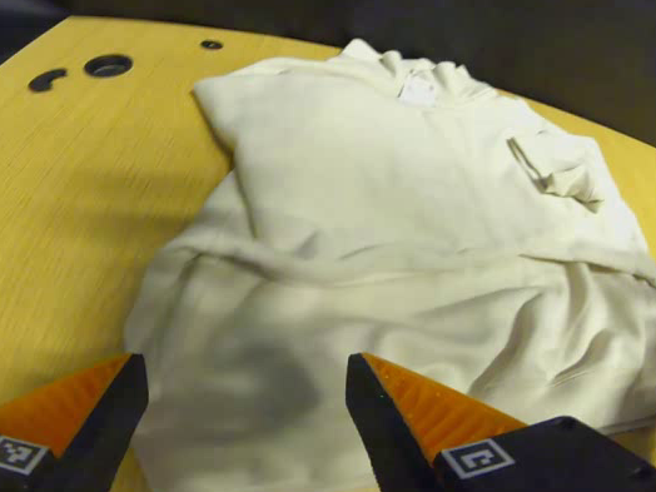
the spot at pixel 127,346 depth value: 0.187 m
the spot at pixel 224,423 depth (from camera): 0.175 m
the spot at pixel 61,167 compared to the spot at pixel 563,272, nearer: the spot at pixel 61,167
depth to the spot at pixel 493,333: 0.239 m
farther one between the spot at pixel 364,212 and the spot at pixel 99,341: the spot at pixel 364,212
direct distance the spot at pixel 364,212–the spot at pixel 224,423: 0.180 m
